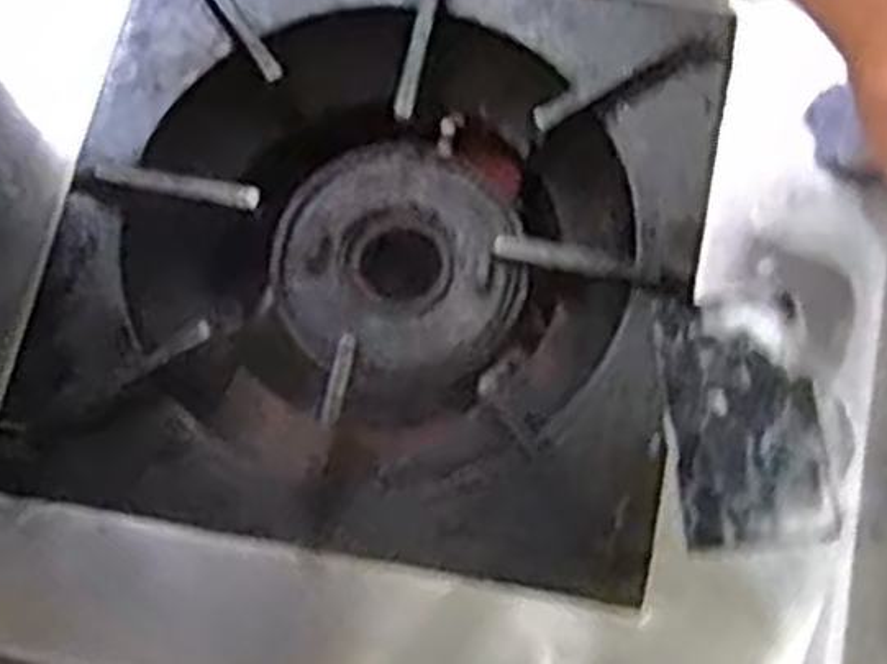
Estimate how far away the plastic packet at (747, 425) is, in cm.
56.2
